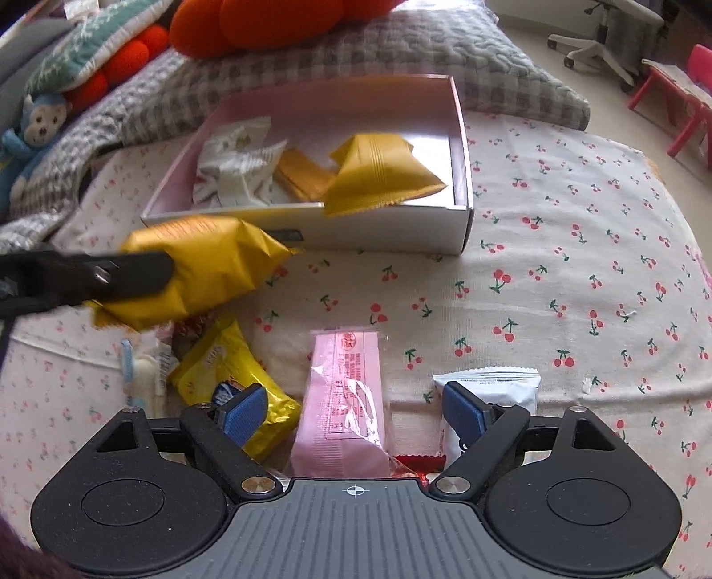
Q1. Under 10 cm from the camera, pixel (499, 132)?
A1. nope

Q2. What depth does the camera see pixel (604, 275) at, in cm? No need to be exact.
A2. 19

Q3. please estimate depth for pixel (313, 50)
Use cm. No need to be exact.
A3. 28

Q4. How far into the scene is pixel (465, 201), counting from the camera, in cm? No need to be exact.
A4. 18

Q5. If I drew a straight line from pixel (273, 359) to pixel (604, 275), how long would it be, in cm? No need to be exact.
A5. 23

